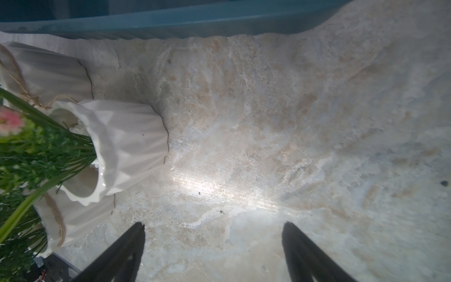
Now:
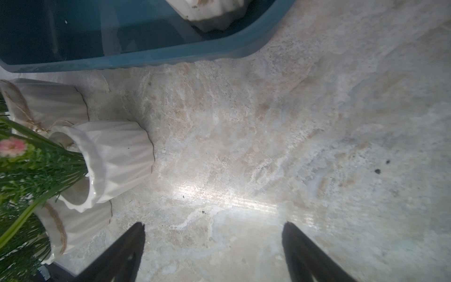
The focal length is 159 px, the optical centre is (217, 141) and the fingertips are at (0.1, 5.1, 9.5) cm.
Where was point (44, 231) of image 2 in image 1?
[39, 221]
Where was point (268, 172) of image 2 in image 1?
[305, 174]
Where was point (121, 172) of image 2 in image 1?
[134, 162]
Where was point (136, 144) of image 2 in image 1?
[151, 131]
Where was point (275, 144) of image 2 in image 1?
[318, 143]
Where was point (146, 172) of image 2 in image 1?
[159, 163]
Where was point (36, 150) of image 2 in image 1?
[36, 128]
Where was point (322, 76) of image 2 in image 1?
[392, 64]
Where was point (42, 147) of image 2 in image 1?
[42, 125]
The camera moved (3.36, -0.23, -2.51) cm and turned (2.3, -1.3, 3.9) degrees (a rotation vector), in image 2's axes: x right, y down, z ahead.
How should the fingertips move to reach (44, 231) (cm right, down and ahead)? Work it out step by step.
Same point in image 1: (39, 221)
Lens distortion: small
With the camera's turn undone = (39, 221) rotated by (-2.3, 1.3, -3.9) degrees = (49, 239)
Parallax in y = 239 − 231 = 8 px, too small to triangulate
Depth ≈ 20.9 cm
Right of the camera ≈ -22.9 cm
Down from the camera ≈ 11.1 cm
Offset = (right, down, depth) − fingertips = (-22.9, 11.1, 20.9) − (0.1, 5.1, 9.5) = (-23.0, 6.0, 11.4) cm
If I closed now, would that point be between the fingertips? no
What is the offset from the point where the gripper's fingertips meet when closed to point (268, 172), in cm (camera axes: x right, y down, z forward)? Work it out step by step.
Same point in image 1: (305, 174)
Lens distortion: small
With the camera's turn undone = (305, 174) rotated by (-2.3, 1.3, -3.9) degrees = (313, 175)
Parallax in x = 313 − 268 = 45 px
Pixels from centre = 313 − 217 = 96 px
Depth = (focal length × move right − pixels from centre × move ahead) ÷ parallax = (159 × 3.36 − 96 × (-2.51)) ÷ 45 = (534.24 − (-240.96)) ÷ 45 = 775.2 ÷ 45 = 17.2 cm
Right of the camera ≈ 5.5 cm
Down from the camera ≈ 3.1 cm
Offset = (right, down, depth) − fingertips = (5.5, 3.1, 17.2) − (0.1, 5.1, 9.5) = (5.4, -2.0, 7.7) cm
If I closed now, would that point be between the fingertips? no
